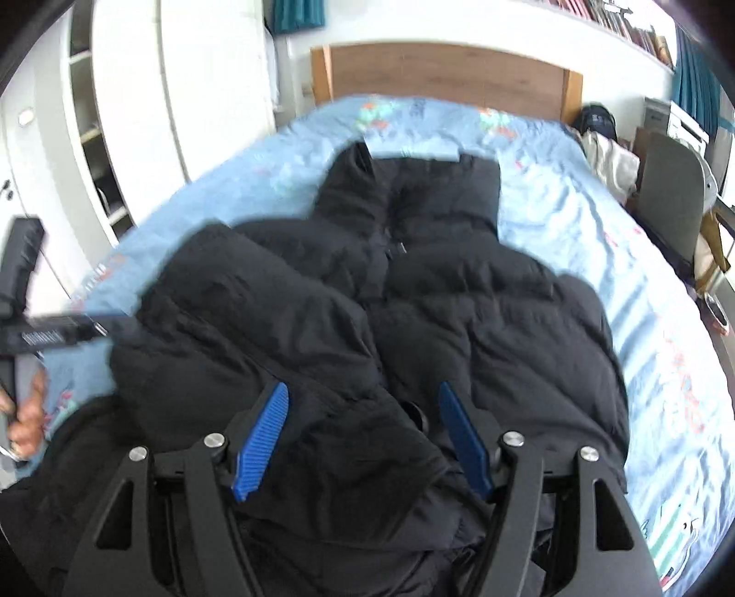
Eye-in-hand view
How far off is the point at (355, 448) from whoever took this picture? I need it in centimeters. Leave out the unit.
13.4
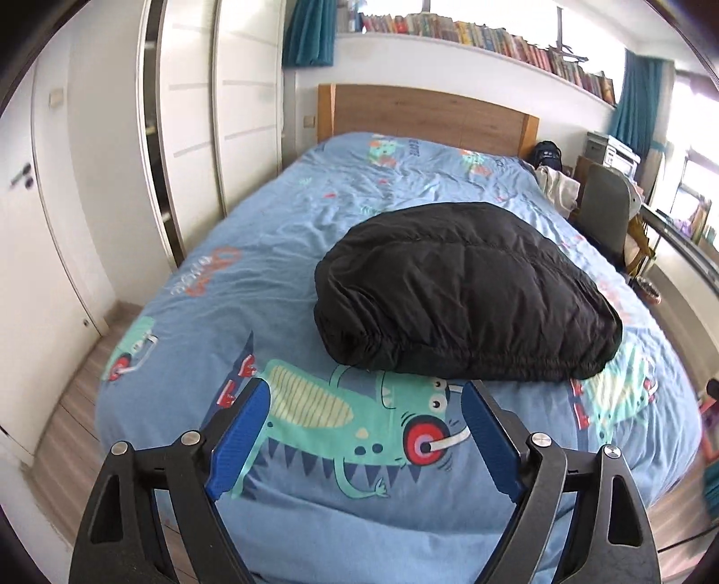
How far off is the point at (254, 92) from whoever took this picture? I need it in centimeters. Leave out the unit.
111.3
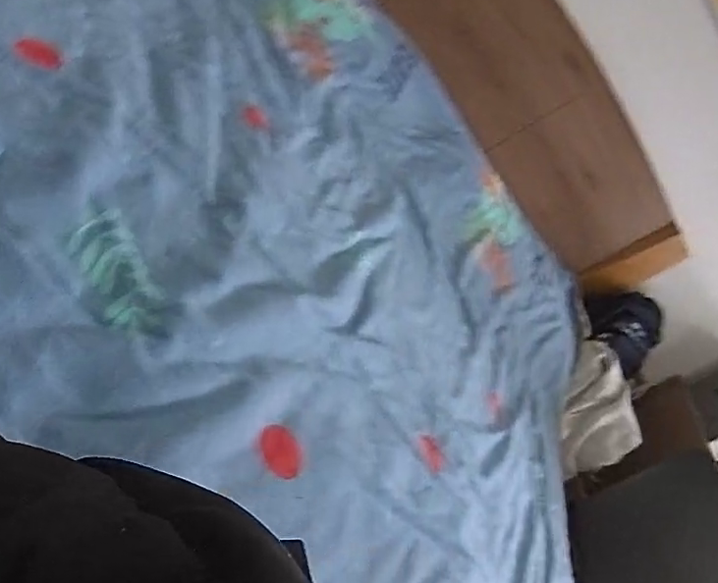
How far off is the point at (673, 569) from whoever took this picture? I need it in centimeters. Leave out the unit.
119.7
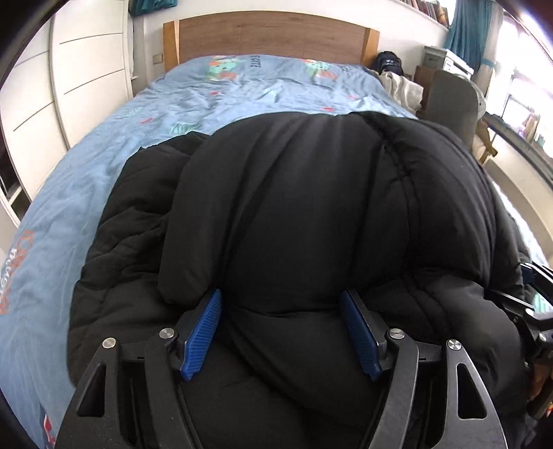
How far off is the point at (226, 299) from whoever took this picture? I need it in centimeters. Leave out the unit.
10.3
